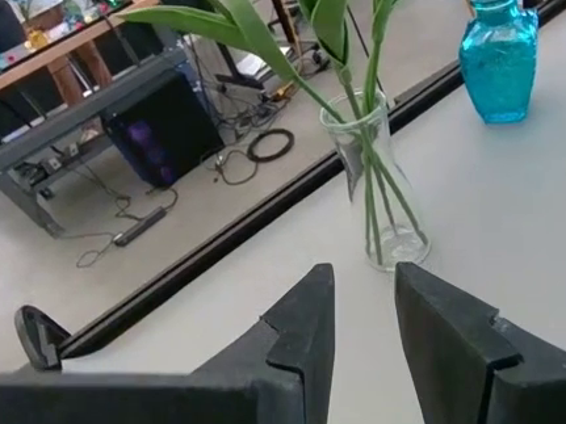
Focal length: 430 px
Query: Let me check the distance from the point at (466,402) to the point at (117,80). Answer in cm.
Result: 268.3 centimeters
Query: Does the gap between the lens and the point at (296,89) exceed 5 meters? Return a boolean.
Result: false
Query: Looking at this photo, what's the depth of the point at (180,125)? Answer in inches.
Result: 95.1 inches
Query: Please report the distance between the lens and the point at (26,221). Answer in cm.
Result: 288.9 centimeters
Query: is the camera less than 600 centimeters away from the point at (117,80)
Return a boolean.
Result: true
